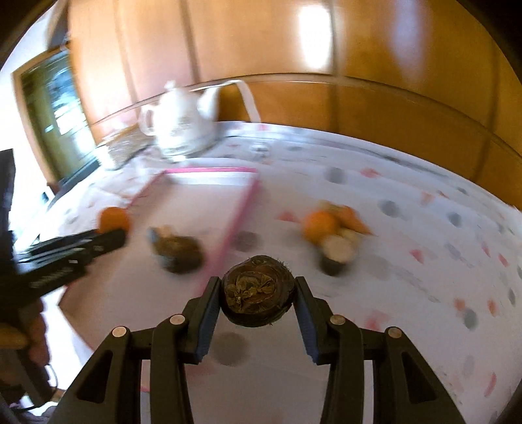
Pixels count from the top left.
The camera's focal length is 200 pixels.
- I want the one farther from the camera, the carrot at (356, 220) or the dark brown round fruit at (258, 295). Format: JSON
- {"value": "carrot"}
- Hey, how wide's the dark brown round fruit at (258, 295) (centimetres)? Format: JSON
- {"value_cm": 4.2}
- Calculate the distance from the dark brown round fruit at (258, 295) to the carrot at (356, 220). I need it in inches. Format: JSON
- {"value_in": 6.2}
